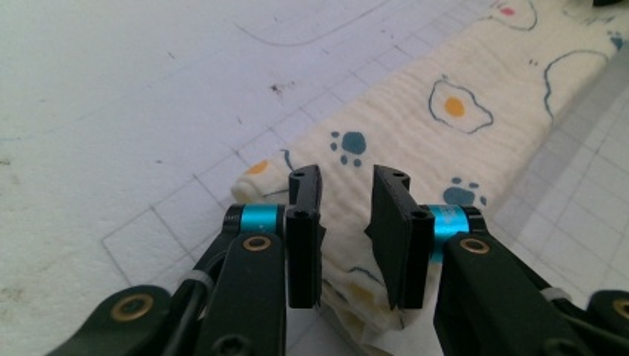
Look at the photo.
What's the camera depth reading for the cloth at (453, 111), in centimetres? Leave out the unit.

13.9

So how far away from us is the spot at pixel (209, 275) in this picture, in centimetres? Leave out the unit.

6.9

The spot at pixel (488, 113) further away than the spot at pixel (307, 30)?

no

